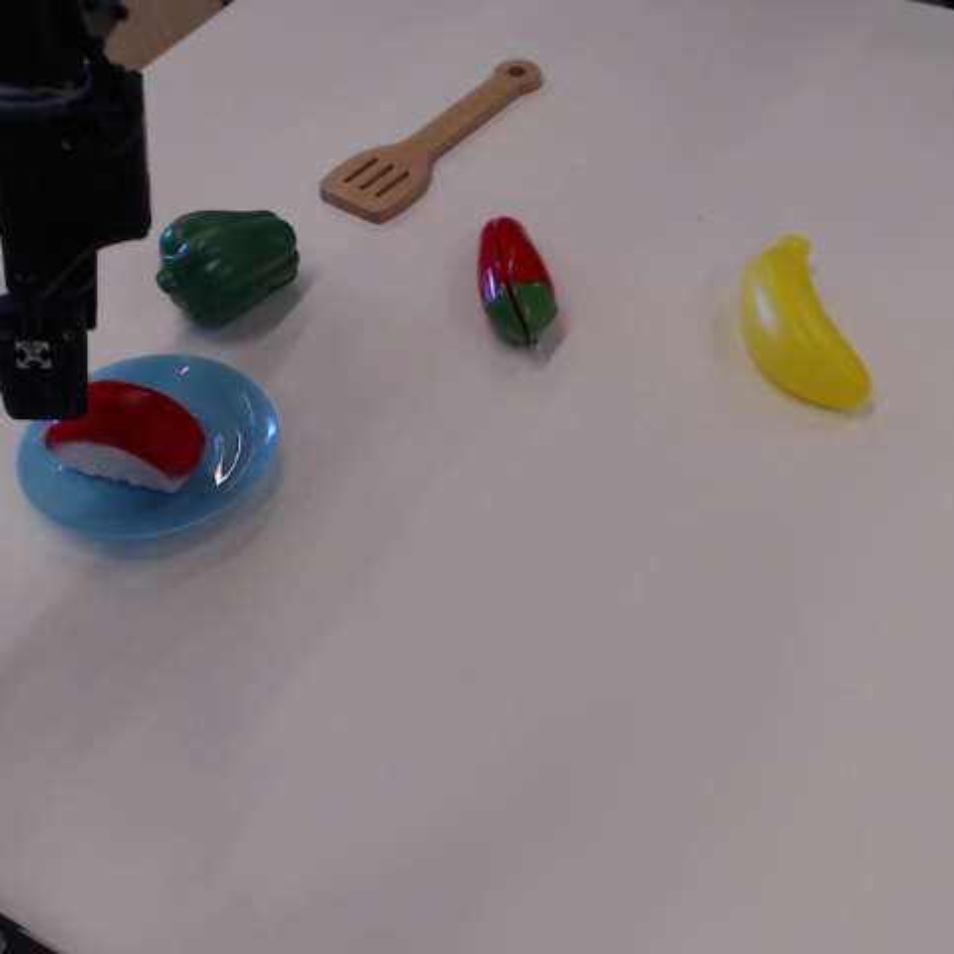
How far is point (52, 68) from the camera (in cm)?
35.4
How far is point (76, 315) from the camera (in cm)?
38.3
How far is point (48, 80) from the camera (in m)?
0.356
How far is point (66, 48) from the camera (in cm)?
36.0
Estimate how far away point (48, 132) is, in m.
0.366
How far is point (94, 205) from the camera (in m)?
0.386
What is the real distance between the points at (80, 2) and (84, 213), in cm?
6.8
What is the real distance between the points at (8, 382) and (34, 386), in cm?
1.3
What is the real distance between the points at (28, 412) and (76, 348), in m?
0.041
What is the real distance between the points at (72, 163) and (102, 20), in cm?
4.4
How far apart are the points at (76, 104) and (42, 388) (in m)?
0.098
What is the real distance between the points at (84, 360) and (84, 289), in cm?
7.3
